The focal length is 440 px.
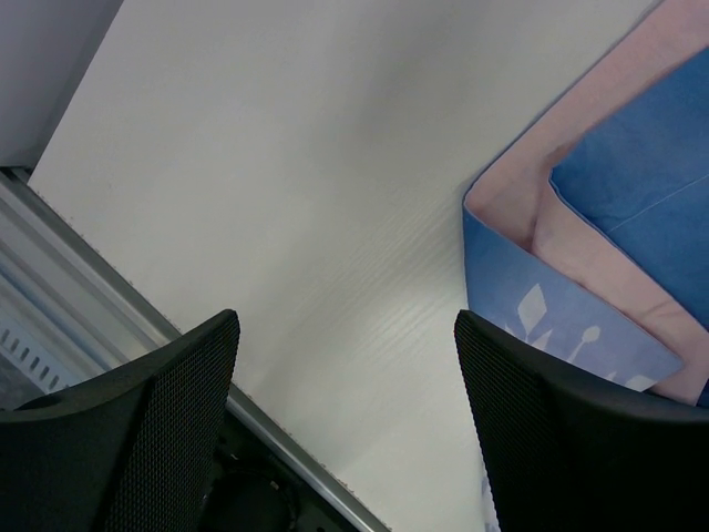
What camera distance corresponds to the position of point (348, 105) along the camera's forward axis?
24.4 cm

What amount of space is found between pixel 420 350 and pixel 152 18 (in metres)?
0.259

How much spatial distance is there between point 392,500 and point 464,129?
0.254m

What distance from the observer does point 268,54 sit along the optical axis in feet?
0.811

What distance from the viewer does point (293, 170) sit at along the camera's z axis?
262 millimetres

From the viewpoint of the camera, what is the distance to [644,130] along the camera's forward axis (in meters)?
0.209

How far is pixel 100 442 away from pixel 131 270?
0.272m

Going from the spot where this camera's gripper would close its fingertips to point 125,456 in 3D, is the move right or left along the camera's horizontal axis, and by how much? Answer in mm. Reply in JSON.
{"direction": "left", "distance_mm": 36}

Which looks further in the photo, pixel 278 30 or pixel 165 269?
pixel 165 269

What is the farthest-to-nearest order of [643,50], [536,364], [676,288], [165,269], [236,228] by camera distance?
[165,269], [236,228], [676,288], [643,50], [536,364]

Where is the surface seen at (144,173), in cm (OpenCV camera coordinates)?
(-14.0, -6.3, 28.6)

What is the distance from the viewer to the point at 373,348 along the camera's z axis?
0.920 feet

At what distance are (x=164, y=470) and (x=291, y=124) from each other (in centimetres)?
20.8

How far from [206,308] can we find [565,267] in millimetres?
230

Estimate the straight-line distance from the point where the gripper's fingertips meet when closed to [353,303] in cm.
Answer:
12.6

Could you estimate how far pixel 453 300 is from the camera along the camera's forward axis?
0.851 ft

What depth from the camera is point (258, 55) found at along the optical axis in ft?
0.817

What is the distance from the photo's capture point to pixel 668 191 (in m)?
0.212

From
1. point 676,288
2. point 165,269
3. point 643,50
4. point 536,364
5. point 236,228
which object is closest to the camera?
point 536,364

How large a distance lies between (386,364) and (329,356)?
3.8 centimetres

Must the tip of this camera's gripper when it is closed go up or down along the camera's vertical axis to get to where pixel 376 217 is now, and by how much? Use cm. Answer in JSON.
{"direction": "up", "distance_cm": 4.8}

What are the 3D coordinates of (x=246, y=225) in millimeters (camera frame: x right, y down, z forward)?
(-70, -27, 279)

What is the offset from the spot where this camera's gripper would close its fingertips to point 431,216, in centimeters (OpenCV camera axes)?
(4.7, -4.8, 10.0)

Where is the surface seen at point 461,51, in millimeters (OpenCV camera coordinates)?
(55, -112, 223)

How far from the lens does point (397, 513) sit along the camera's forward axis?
1.020ft

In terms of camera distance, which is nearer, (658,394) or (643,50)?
(643,50)
